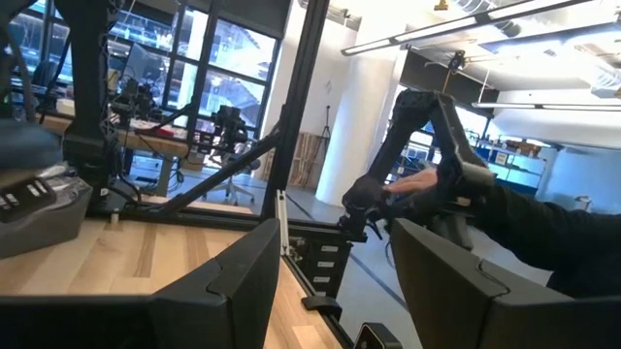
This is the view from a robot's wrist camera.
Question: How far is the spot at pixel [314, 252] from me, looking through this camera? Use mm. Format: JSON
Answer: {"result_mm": 786}

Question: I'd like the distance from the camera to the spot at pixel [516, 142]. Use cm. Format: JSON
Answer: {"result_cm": 505.4}

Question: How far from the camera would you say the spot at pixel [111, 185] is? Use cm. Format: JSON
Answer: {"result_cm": 60.8}

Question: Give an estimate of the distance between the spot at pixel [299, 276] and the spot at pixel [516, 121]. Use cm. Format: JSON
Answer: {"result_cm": 578.5}

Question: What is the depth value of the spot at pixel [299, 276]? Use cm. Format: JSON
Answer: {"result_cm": 55.9}

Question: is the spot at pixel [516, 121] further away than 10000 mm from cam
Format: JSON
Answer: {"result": false}

